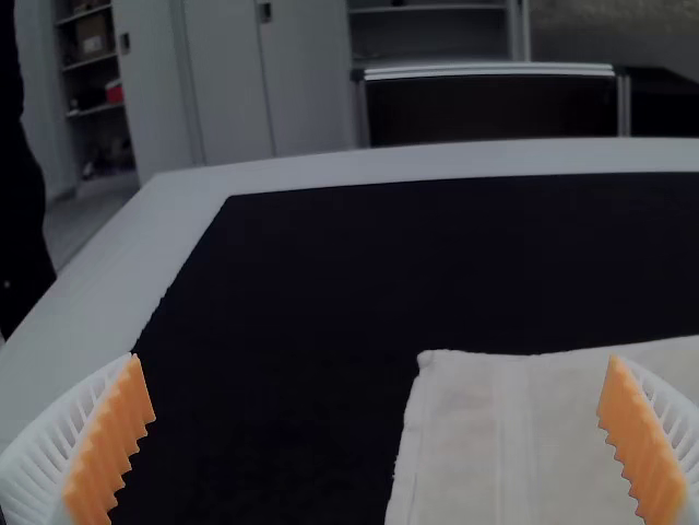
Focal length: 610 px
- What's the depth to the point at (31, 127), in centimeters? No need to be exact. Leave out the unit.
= 318
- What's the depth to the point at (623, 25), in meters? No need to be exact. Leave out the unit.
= 3.62
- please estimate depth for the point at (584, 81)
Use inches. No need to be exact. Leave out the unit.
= 60
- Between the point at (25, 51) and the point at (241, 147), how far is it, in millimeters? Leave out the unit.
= 1702
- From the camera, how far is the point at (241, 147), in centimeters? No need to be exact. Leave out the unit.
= 358
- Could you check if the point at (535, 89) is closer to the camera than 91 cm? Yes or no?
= No
